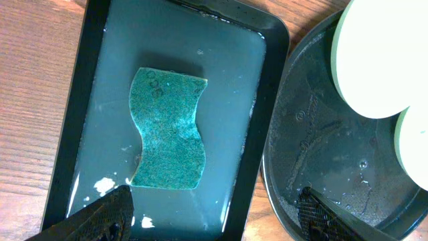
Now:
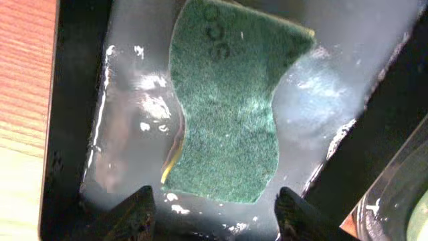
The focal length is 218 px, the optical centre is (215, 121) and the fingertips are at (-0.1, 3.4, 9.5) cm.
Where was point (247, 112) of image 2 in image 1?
[179, 126]
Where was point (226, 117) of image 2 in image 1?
[166, 129]
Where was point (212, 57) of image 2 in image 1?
[154, 96]
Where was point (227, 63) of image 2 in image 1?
[162, 98]
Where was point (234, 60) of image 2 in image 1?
[166, 96]
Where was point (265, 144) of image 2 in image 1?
[195, 146]
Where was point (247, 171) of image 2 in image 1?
[186, 164]
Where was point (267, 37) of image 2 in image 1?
[182, 83]
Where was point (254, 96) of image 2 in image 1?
[181, 115]
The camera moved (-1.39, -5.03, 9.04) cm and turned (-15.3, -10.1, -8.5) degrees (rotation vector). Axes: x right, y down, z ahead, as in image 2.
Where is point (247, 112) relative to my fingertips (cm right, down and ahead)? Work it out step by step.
Same point in image 1: (179, 126)
Lens distortion: small
With the camera's turn undone = (179, 126) rotated by (15.3, 10.1, 8.5) degrees = (221, 64)
Disparity in y = 64 - 112 = -48 px
Pixels from centre = 64 - 121 = -57 px
Depth = (focal length * move down - pixels from centre * move ahead) / disparity = (218 * (-5.03) - (-57) * 9.04) / (-48) = (-1096.54 - (-515.28)) / (-48) = -581.26 / (-48) = 12.1 cm
Right of the camera = (x - centre x) * depth / focal length = (247 - 215) * 12.1 / 218 = 1.8 cm
Down from the camera = (y - centre y) * depth / focal length = (112 - 121) * 12.1 / 218 = -0.5 cm
From the fingertips = (right, down, depth) - fingertips = (1.8, -0.5, 12.1) - (-0.1, 3.4, 9.5) = (1.9, -3.9, 2.6) cm
If I closed now, would that point be between the fingertips? no
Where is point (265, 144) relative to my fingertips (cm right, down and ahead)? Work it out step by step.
Same point in image 1: (195, 146)
Lens distortion: small
With the camera's turn undone = (195, 146) rotated by (15.3, 10.1, 8.5) degrees = (234, 87)
Disparity in y = 87 - 144 = -57 px
Pixels from centre = 87 - 121 = -34 px
Depth = (focal length * move down - pixels from centre * move ahead) / disparity = (218 * (-5.03) - (-34) * 9.04) / (-57) = (-1096.54 - (-307.36)) / (-57) = -789.18 / (-57) = 13.8 cm
Right of the camera = (x - centre x) * depth / focal length = (265 - 215) * 13.8 / 218 = 3.2 cm
Down from the camera = (y - centre y) * depth / focal length = (144 - 121) * 13.8 / 218 = 1.5 cm
From the fingertips = (right, down, depth) - fingertips = (3.2, 1.5, 13.8) - (-0.1, 3.4, 9.5) = (3.3, -1.9, 4.3) cm
If I closed now, would that point be between the fingertips? no
